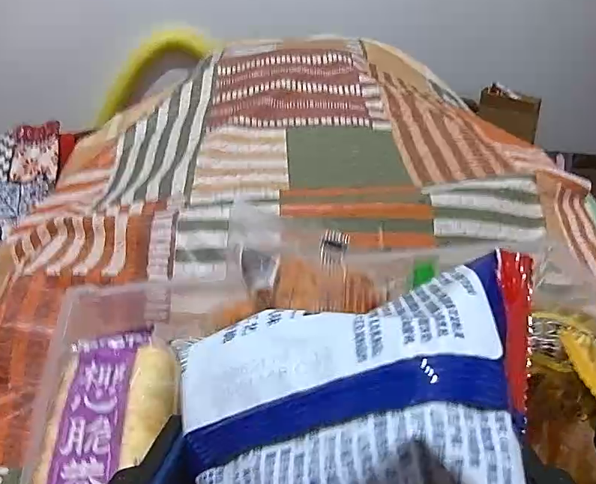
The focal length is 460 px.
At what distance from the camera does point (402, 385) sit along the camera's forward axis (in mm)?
78

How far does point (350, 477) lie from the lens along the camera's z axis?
7.1 centimetres

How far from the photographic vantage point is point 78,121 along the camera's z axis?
141.8cm

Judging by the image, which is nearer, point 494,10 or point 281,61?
point 281,61

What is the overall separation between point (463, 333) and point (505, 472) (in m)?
0.03

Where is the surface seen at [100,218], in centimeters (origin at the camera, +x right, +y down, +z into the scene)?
(-16.3, -2.3, 35.7)

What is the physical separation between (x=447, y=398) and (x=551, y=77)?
1.97 meters

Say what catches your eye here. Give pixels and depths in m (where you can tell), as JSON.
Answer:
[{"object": "clear plastic bin", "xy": [104, 308]}, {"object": "blue-and-white snack bag", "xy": [365, 412], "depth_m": 0.078}, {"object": "bed", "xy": [329, 158], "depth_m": 0.432}, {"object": "purple-labelled pack", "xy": [96, 412], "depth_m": 0.123}]

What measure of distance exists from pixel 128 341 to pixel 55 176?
30.70 inches

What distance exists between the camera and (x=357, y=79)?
539mm

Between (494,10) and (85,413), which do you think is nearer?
(85,413)

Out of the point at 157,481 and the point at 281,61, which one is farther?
the point at 281,61

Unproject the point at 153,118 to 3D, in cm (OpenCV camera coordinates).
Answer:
(-17.1, -14.8, 51.1)

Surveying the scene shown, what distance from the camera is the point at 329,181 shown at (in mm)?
406

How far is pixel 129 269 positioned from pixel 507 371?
282 mm

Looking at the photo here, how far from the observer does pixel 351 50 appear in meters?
0.61

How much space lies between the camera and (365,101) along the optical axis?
51.3 centimetres

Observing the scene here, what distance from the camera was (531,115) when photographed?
1.30 metres
